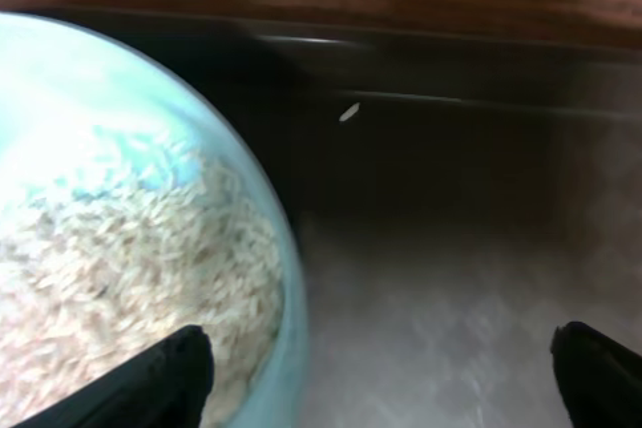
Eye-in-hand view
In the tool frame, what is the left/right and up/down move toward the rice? Go 71 mm left and 5 mm up.
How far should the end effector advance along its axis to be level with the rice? About 25 mm.
